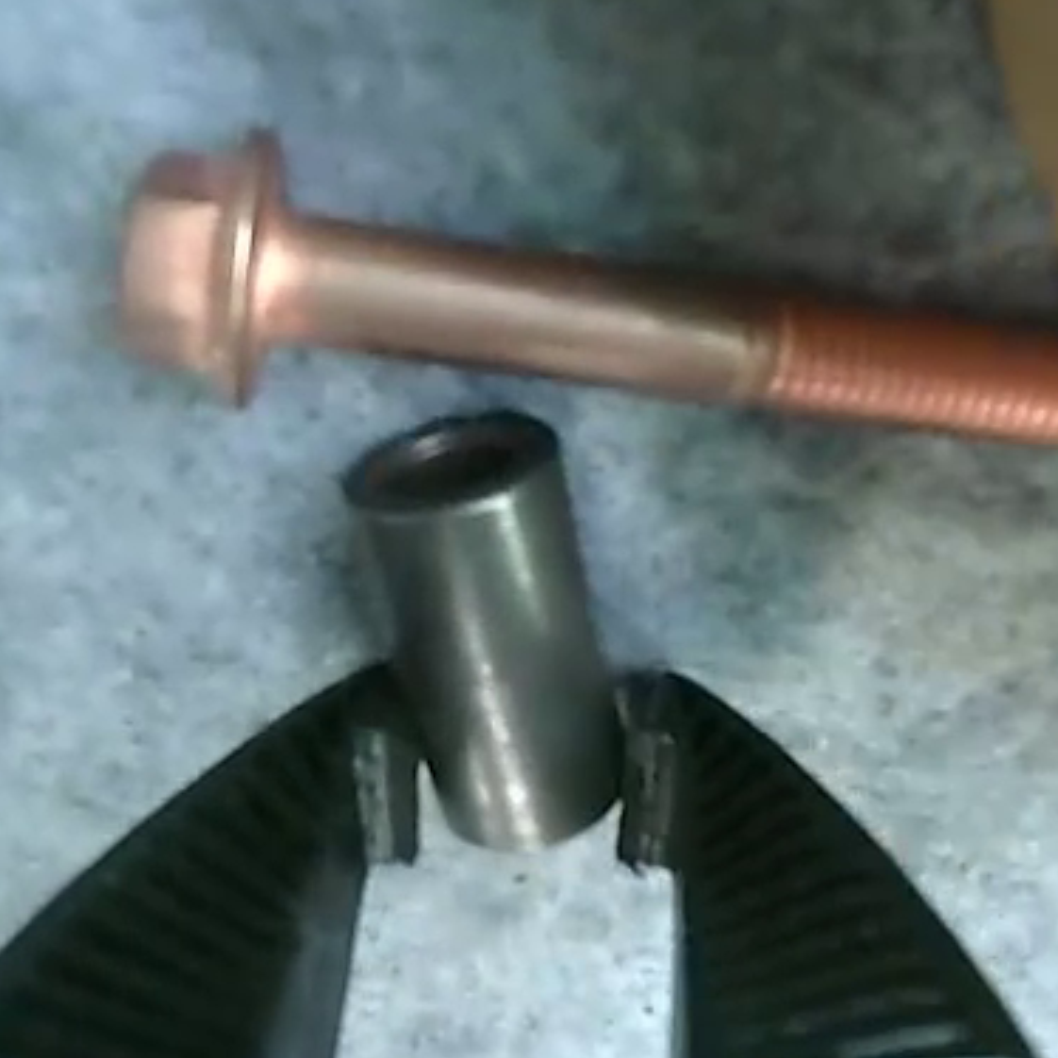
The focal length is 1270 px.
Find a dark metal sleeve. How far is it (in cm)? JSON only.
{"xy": [487, 620], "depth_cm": 9.9}
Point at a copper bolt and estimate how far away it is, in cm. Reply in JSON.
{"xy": [581, 323], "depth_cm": 9.4}
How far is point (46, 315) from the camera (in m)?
0.100
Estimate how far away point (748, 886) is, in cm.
9.5
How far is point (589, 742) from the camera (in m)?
0.108
